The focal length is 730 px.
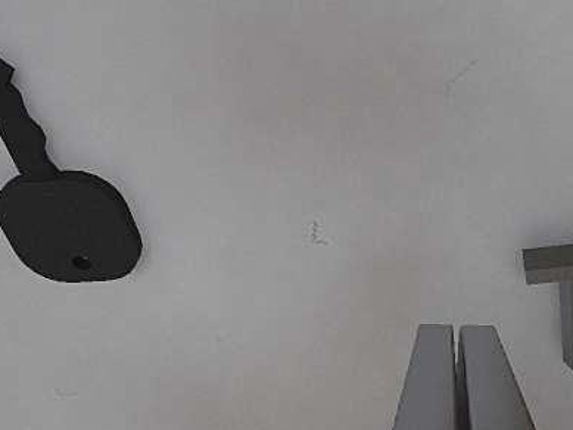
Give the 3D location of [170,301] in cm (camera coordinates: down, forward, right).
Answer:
(1.9, 17.0, -2.6)

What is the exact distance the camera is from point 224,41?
12.8 cm

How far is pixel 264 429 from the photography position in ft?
0.639

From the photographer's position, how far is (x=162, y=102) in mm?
138

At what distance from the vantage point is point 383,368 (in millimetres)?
174

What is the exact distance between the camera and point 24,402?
20.1 cm

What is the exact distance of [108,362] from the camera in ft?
0.611

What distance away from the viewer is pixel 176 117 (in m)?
0.139

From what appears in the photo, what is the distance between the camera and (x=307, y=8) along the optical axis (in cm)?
12.2

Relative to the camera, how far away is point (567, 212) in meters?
0.138
